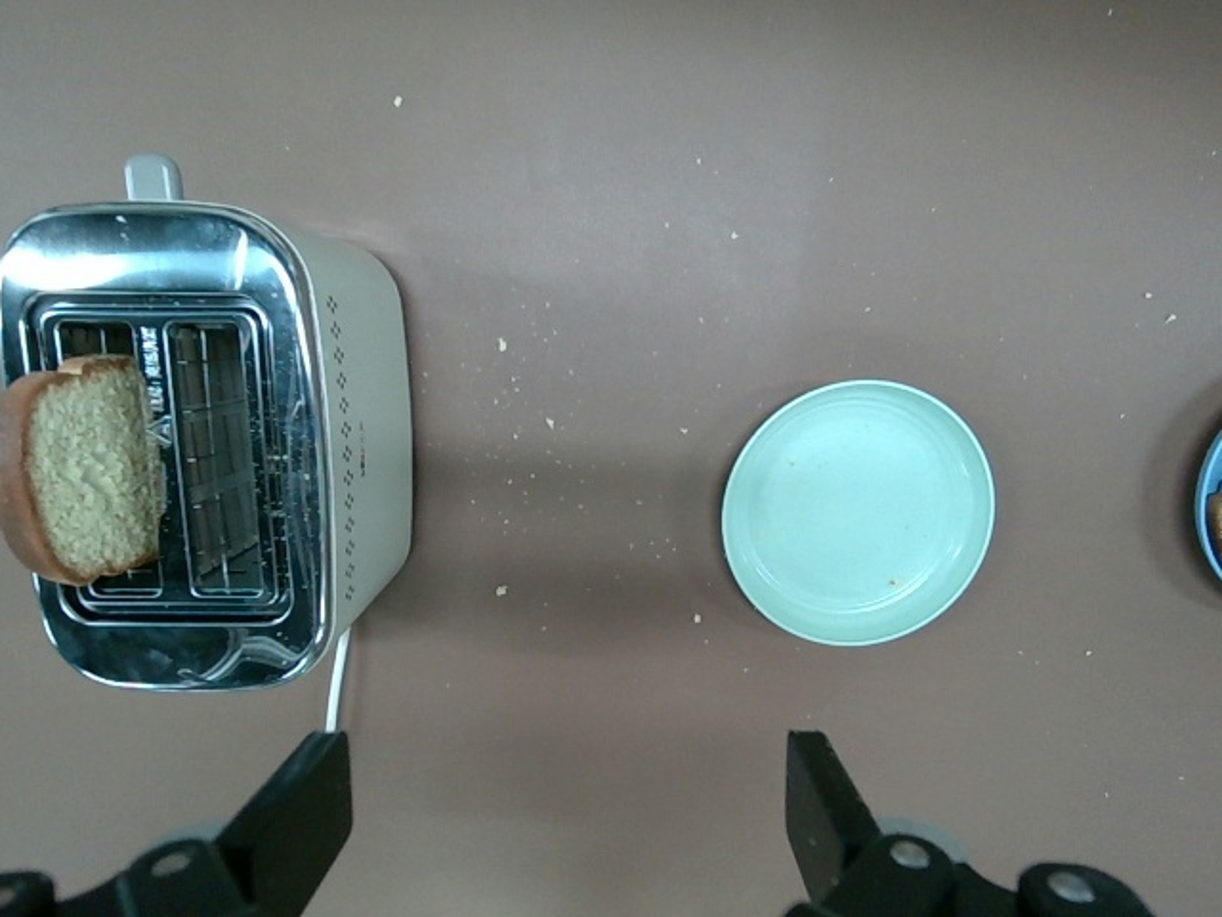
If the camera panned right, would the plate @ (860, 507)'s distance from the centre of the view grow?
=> No.
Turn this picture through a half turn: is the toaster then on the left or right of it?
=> Right.
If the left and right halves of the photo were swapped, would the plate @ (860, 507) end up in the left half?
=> Yes.
